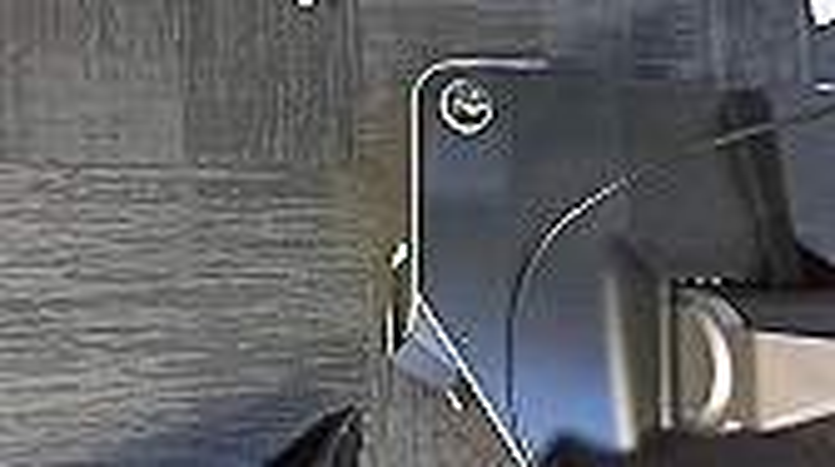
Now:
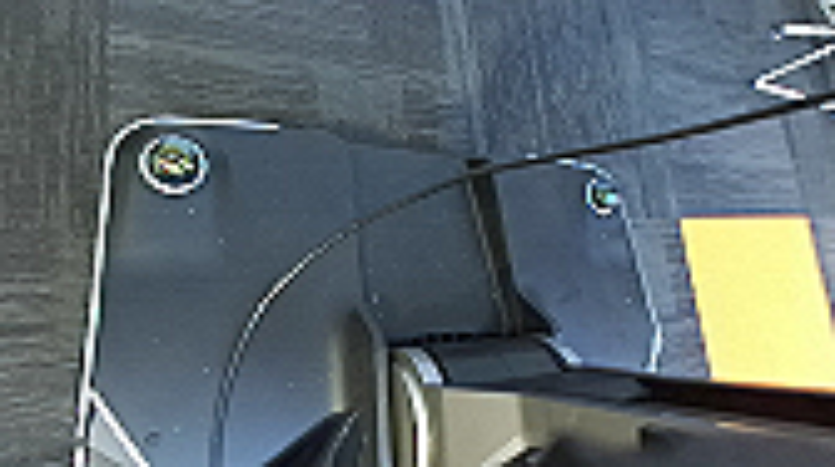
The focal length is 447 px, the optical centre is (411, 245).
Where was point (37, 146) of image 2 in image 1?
[311, 91]
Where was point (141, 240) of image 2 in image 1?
[445, 175]
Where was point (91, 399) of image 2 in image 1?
[419, 303]
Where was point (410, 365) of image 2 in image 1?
[700, 305]
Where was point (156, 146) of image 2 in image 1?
[453, 87]
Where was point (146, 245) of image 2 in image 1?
[449, 179]
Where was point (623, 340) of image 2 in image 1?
out of view
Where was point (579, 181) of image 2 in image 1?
out of view
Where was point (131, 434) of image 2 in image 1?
[447, 337]
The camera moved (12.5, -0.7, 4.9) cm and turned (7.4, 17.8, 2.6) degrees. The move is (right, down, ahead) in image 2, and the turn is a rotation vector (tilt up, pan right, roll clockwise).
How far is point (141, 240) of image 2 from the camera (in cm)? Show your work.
Same point in image 1: (445, 175)
Lens distortion: small
With the camera's turn undone = (445, 175) rotated by (-7.4, -17.8, -2.6) degrees = (302, 234)
Parallax in x = 302 - 141 = 161 px
Pixels from centre = 302 - 411 = -109 px
Depth = (focal length × move right - pixels from centre × move ahead) / parallax = (447 × 12.5 - (-109) × 4.9) / 161 = (5587.5 - (-534.1)) / 161 = 6121.6 / 161 = 38.0 cm
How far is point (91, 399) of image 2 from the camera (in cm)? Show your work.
Same point in image 1: (419, 303)
Lens distortion: small
With the camera's turn undone = (419, 303) rotated by (-7.4, -17.8, -2.6) degrees = (279, 370)
Parallax in x = 279 - 91 = 188 px
Pixels from centre = 279 - 411 = -132 px
Depth = (focal length × move right - pixels from centre × move ahead) / parallax = (447 × 12.5 - (-132) × 4.9) / 188 = (5587.5 - (-646.8)) / 188 = 6234.3 / 188 = 33.2 cm
